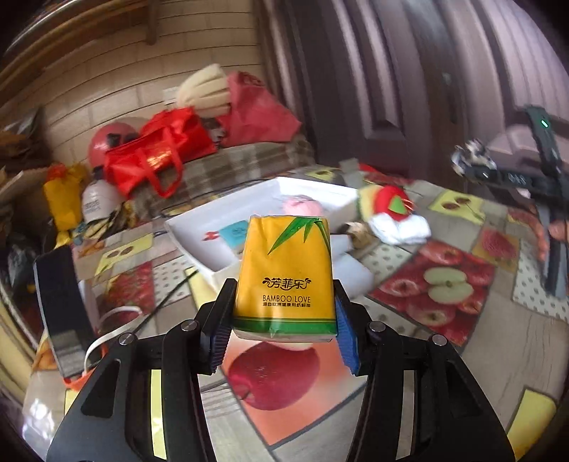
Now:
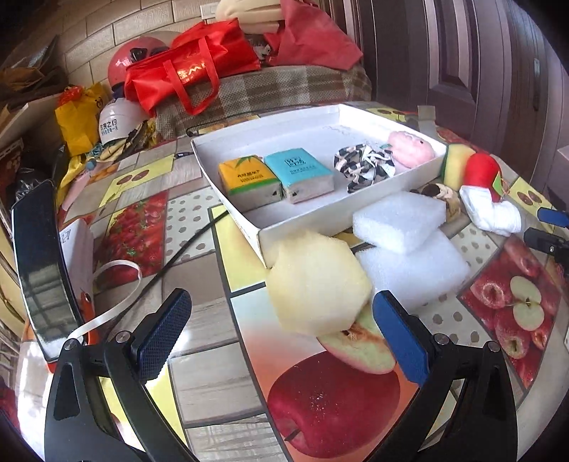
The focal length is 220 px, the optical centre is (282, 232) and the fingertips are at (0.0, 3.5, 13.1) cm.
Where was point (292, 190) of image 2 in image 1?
[238, 250]
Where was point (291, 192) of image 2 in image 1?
[236, 251]
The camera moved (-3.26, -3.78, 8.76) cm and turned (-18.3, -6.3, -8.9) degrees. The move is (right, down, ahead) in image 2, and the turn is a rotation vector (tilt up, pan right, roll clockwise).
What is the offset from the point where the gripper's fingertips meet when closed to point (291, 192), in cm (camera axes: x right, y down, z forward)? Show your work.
In image 1: (236, 251)
Lens distortion: small
With the camera's turn undone = (236, 251) rotated by (18.3, 6.3, 8.9) degrees = (263, 175)
Disparity in x = 263 - 291 = -28 px
Pixels from centre = 263 - 282 = -19 px
Depth = (focal length * move right - pixels from centre * move ahead) / disparity = (220 * (-3.26) - (-19) * 8.76) / (-28) = (-717.2 - (-166.44)) / (-28) = -550.76 / (-28) = 19.7 cm
Right of the camera = (x - centre x) * depth / focal length = (291 - 282) * 19.7 / 220 = 0.8 cm
Down from the camera = (y - centre y) * depth / focal length = (192 - 232) * 19.7 / 220 = -3.6 cm
From the fingertips = (right, down, depth) - fingertips = (0.8, -3.6, 19.7) - (0.0, 3.5, 13.1) = (0.8, -7.1, 6.6) cm
Is that point where the fingertips would close? no
